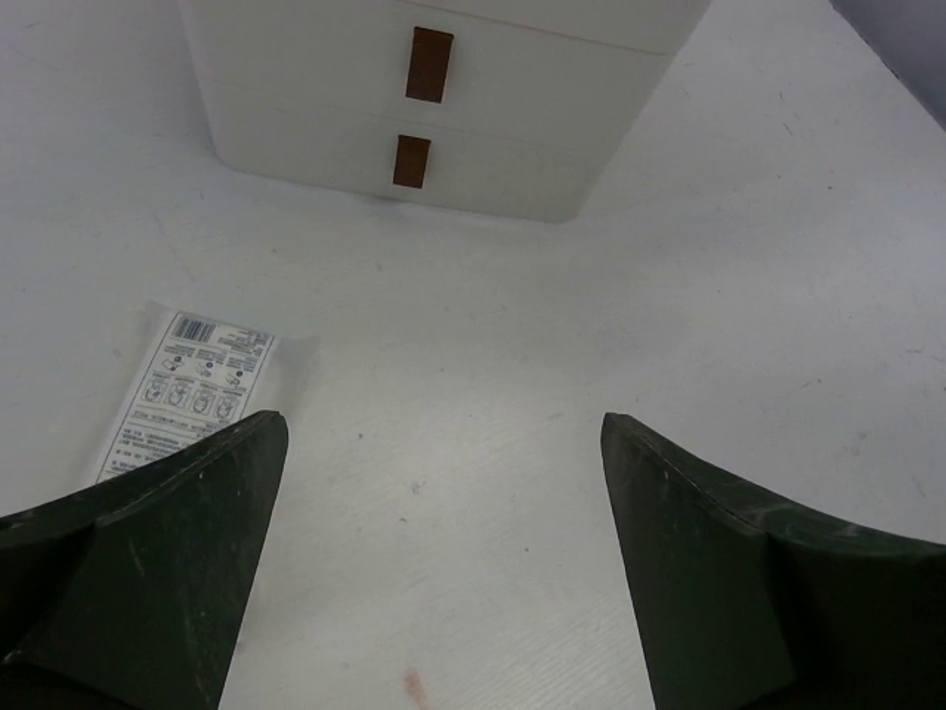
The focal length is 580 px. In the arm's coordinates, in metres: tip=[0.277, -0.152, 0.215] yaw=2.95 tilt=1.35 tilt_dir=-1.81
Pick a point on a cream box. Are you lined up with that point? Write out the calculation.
Cream box: pixel (445, 133)
Going straight down, the gripper lands at: (376, 543)
Gap right in the picture ≈ 0.019 m
Gap up in the picture ≈ 0.233 m
Picture right, in the arm's axes = (cos(yaw), sin(yaw)) = (cos(2.95), sin(2.95)) = (-0.982, 0.190)
Picture up, in the arm's axes = (-sin(yaw), cos(yaw)) = (-0.190, -0.982)
Move = gap right × picture right + gap up × picture up = 0.019 × (-0.982, 0.190) + 0.233 × (-0.190, -0.982) = (-0.063, -0.225) m
Target = tip + move = (0.277, -0.152) + (-0.063, -0.225) = (0.214, -0.377) m
Distance to move = √((-0.063)² + (-0.225)²) = 0.234 m
Lined up (within 0.02 m)? 0.234 ≥ 0.02, so no
